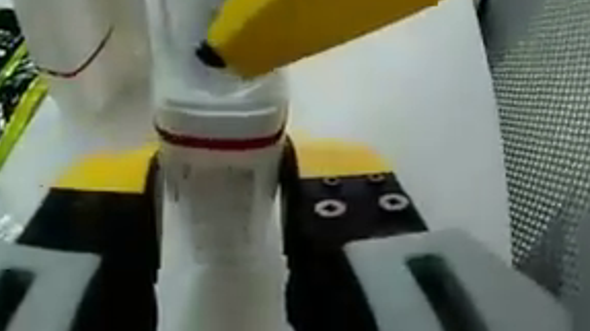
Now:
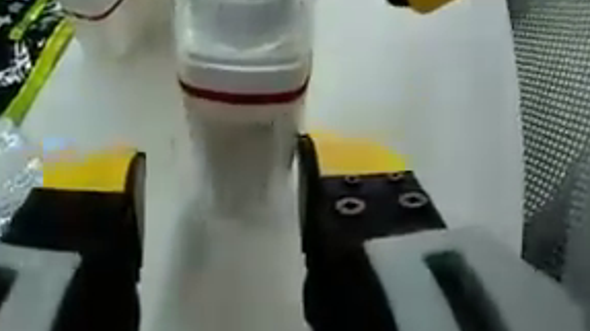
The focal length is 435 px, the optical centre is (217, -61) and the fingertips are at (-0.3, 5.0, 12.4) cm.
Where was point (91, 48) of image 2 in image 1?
[66, 104]
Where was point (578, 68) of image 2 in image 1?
[561, 101]
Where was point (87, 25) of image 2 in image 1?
[61, 82]
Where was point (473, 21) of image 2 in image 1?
[451, 63]
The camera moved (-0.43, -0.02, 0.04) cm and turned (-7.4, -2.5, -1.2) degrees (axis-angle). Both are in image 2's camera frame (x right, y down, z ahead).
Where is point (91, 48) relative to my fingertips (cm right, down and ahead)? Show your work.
In image 1: (66, 104)
Lens distortion: too large to triangulate
Estimated depth ~ 19.0 cm
Right of the camera ~ -5.8 cm
Down from the camera ~ 5.0 cm
From the fingertips = (right, down, depth) - fingertips = (-5.8, 5.0, 19.0) - (-0.3, 5.0, 12.4) = (-5.5, 0.0, 6.6) cm
Between the fingers? no
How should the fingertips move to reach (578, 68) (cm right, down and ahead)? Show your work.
In image 1: (561, 101)
Lens distortion: too large to triangulate
Estimated depth ~ 15.0 cm
Right of the camera ~ 17.7 cm
Down from the camera ~ 6.3 cm
From the fingertips = (right, down, depth) - fingertips = (17.7, 6.3, 15.0) - (-0.3, 5.0, 12.4) = (18.0, 1.3, 2.6) cm
Between the fingers? no
